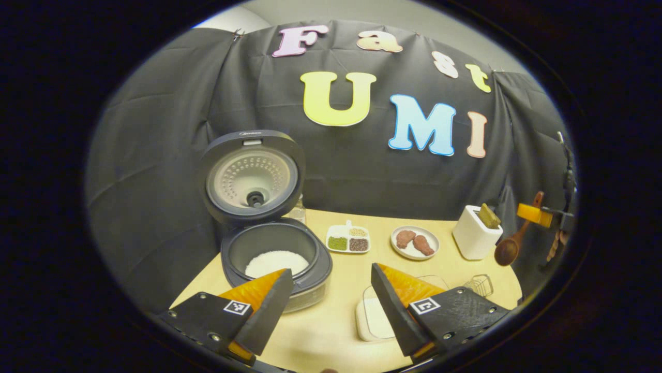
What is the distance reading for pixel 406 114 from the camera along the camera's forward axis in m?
0.625

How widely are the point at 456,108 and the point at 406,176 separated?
0.518 meters

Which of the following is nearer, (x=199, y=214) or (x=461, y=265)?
(x=461, y=265)

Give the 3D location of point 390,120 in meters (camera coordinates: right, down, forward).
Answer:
(0.262, -0.362, 0.649)

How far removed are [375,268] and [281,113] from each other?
31.39 inches

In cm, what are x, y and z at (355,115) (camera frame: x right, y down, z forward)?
(10.4, -38.2, 65.7)

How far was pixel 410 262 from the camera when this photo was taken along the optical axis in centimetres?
49.5

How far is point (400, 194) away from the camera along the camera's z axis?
0.792 metres

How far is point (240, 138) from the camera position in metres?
0.244

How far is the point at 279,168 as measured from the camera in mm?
358

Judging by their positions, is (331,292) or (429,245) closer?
(331,292)

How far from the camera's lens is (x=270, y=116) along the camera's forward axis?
691mm

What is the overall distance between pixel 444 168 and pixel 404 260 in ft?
1.846

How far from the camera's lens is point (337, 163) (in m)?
0.762

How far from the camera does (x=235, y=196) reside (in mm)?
348

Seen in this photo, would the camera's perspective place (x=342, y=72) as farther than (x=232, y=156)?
Yes

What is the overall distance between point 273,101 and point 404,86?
625 millimetres

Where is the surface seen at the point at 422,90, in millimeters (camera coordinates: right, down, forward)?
(431, -544, 554)

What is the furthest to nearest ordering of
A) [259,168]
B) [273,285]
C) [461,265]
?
1. [461,265]
2. [259,168]
3. [273,285]

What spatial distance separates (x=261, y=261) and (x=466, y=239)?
0.751 m

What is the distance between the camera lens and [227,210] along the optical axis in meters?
0.350

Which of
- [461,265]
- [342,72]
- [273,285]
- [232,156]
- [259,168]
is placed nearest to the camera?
[273,285]

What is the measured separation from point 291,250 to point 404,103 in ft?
2.653
